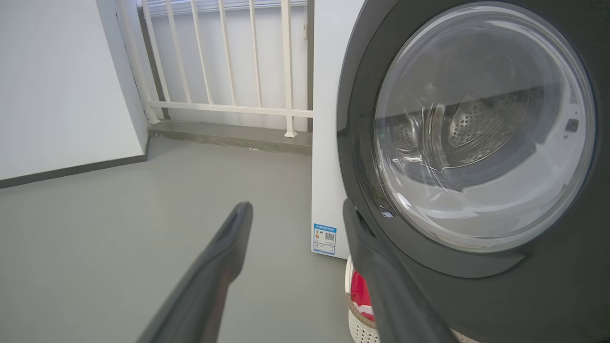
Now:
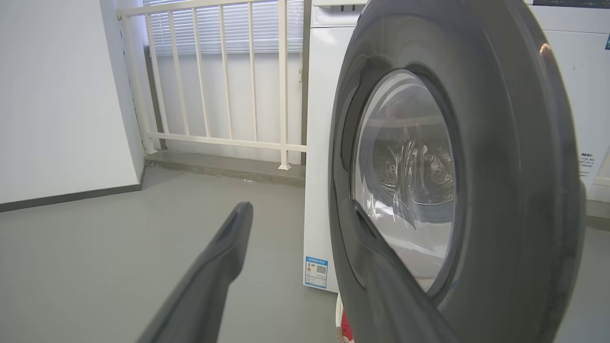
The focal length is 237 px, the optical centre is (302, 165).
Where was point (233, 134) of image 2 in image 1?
[236, 100]
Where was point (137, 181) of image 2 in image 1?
[142, 152]
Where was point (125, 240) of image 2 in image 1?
[133, 210]
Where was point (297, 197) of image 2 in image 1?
[304, 165]
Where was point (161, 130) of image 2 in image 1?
[162, 99]
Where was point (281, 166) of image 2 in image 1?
[287, 133]
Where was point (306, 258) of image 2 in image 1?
[314, 225]
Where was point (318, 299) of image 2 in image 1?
[326, 265]
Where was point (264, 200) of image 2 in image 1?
[270, 169]
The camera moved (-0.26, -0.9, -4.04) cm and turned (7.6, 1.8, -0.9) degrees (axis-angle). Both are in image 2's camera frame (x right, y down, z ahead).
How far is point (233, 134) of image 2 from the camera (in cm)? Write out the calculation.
In image 1: (236, 100)
Lens distortion: small
Corrected for the turn = (236, 100) rotated by (-7.6, -1.8, 0.9) degrees = (231, 131)
Disparity in y = 131 - 134 = -3 px, too small to triangulate
Estimated depth: about 145.8 cm
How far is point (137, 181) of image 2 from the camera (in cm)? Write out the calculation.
In image 1: (142, 152)
Lens distortion: small
Corrected for the turn = (142, 152) rotated by (-7.6, -1.8, 0.9) degrees = (131, 181)
Disparity in x = 131 - 137 = -6 px, too small to triangulate
Estimated depth: about 118.5 cm
